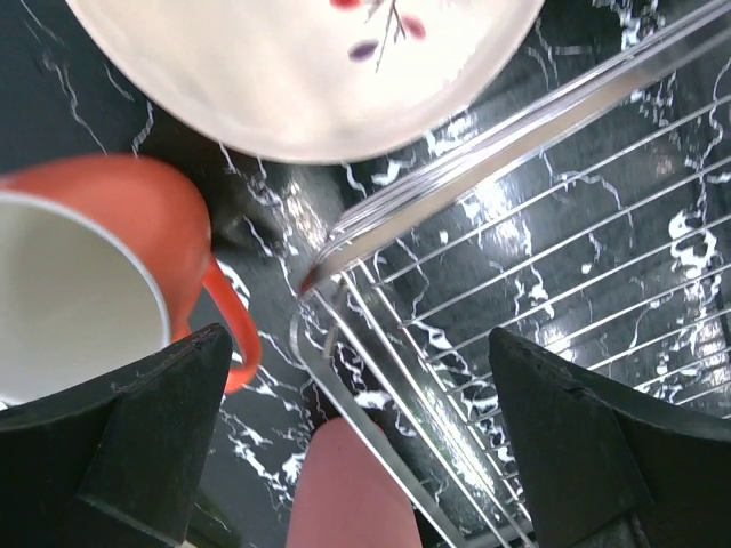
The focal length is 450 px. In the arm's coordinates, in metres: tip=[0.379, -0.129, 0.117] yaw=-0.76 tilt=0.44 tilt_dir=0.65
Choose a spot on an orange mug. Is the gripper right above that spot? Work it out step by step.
Orange mug: at (107, 262)
Going straight down, the gripper lands at: (349, 232)
Error right in the image ≈ -0.120 m
Error up in the image ≈ -0.007 m
Image right, in the arm's axes = (cos(yaw), sin(yaw)) = (cos(-0.76), sin(-0.76)) = (0.725, -0.689)
Image up, in the arm's axes = (-sin(yaw), cos(yaw)) = (0.689, 0.725)
Move = error right * image right + error up * image up = -0.120 * (0.725, -0.689) + (-0.007) * (0.689, 0.725) = (-0.092, 0.078) m
New position = tip + move = (0.379, -0.129) + (-0.092, 0.078) = (0.287, -0.051) m
Length of the move = sqrt((-0.092)^2 + 0.078^2) = 0.121 m
Lined up (within 0.02 m)? 0.121 >= 0.02, so no
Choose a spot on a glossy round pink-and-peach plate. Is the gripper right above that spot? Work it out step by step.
Glossy round pink-and-peach plate: at (292, 80)
Going straight down, the gripper lands at: (349, 232)
Error right in the image ≈ -0.026 m
Error up in the image ≈ 0.076 m
Image right, in the arm's axes = (cos(yaw), sin(yaw)) = (cos(-0.76), sin(-0.76)) = (0.725, -0.689)
Image up, in the arm's axes = (-sin(yaw), cos(yaw)) = (0.689, 0.725)
Move = error right * image right + error up * image up = -0.026 * (0.725, -0.689) + 0.076 * (0.689, 0.725) = (0.034, 0.073) m
New position = tip + move = (0.379, -0.129) + (0.034, 0.073) = (0.413, -0.056) m
Length of the move = sqrt(0.034^2 + 0.073^2) = 0.081 m
Lined up (within 0.02 m)? 0.081 >= 0.02, so no
